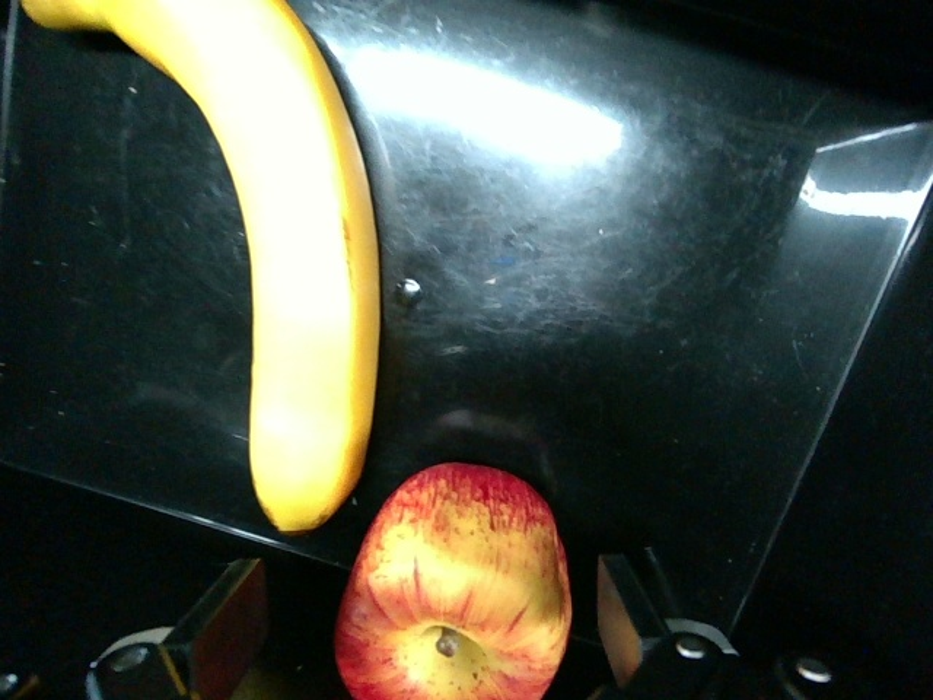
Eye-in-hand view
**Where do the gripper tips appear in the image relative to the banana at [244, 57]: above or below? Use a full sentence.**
The gripper tips appear below the banana at [244, 57] in the image.

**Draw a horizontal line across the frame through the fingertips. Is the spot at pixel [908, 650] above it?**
No.

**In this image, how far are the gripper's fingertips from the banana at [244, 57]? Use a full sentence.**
The banana at [244, 57] is located 150 mm from the end effector's fingertips.

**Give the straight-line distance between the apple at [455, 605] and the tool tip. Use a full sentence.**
Distance from the claw tips to the apple at [455, 605] is estimated at 22 mm.

